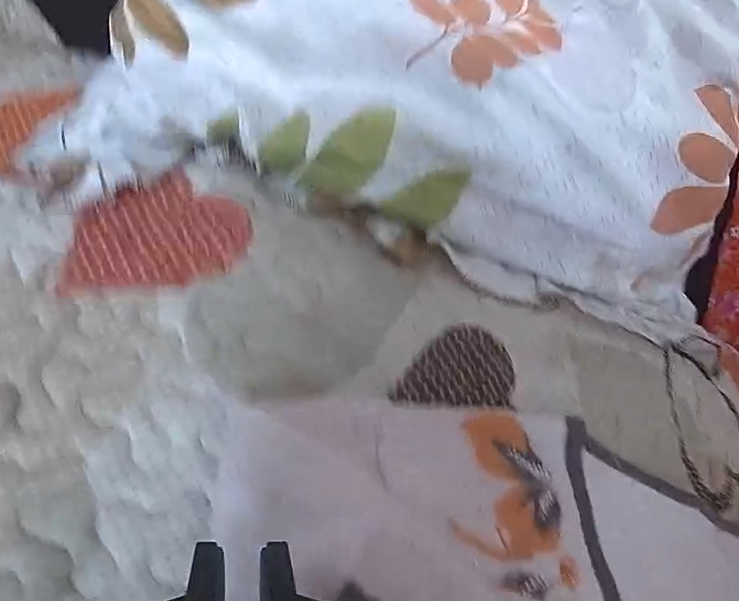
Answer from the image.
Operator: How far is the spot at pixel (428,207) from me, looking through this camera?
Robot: That's 27.4cm.
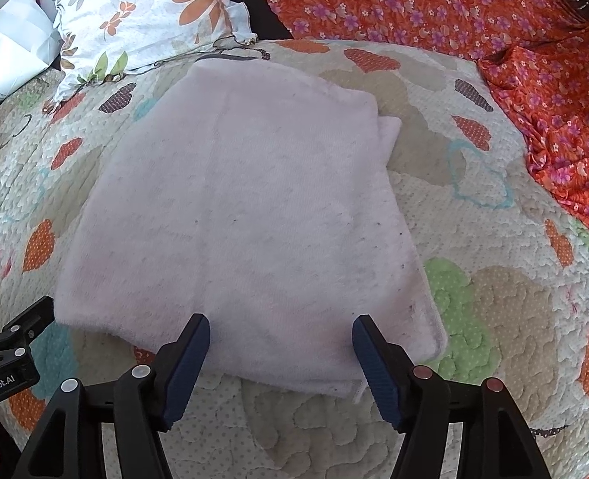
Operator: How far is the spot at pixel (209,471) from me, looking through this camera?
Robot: That's 9.8cm.
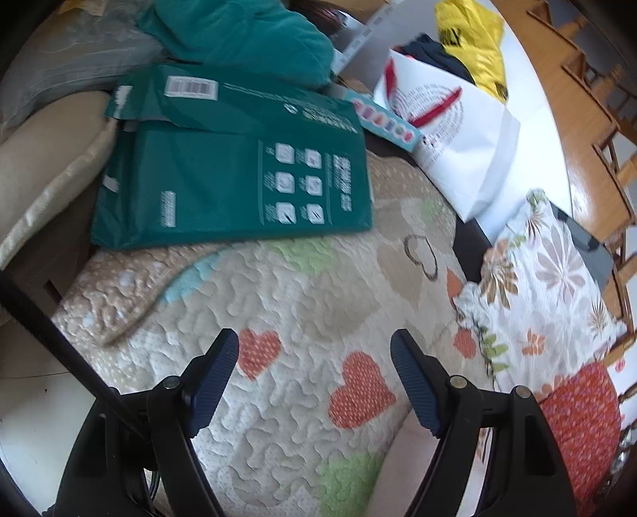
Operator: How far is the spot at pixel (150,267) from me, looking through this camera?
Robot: That's 17.5cm.
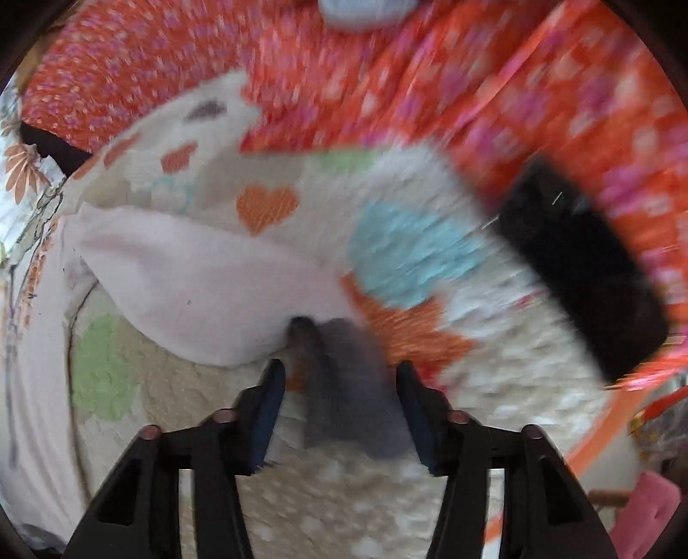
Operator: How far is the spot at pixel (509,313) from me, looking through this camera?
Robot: That's 14.4cm.
